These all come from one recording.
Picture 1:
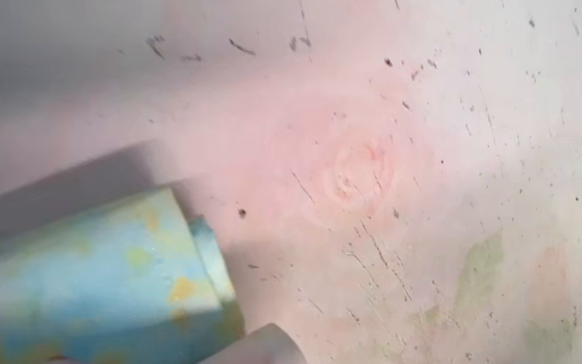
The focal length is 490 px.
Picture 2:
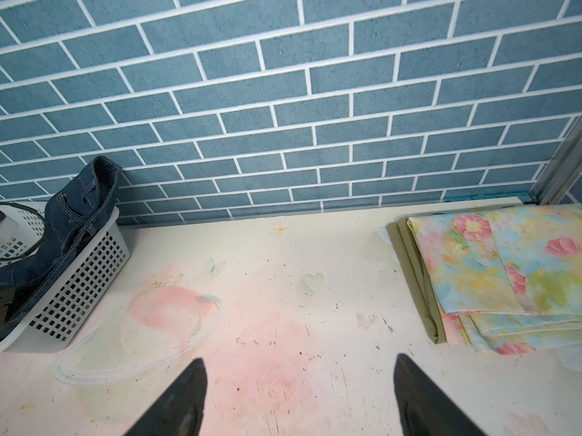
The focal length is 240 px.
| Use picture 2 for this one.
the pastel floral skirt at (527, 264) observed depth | 33.3cm |
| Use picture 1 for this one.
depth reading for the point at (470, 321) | 25.1cm |
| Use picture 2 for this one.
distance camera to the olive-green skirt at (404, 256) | 41.8cm |
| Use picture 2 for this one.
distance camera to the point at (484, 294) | 32.1cm |
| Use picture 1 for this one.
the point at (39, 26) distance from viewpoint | 17.2cm |
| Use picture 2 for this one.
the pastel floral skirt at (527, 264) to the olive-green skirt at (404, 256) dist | 15.8cm |
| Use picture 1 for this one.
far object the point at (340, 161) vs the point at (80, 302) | the point at (340, 161) |
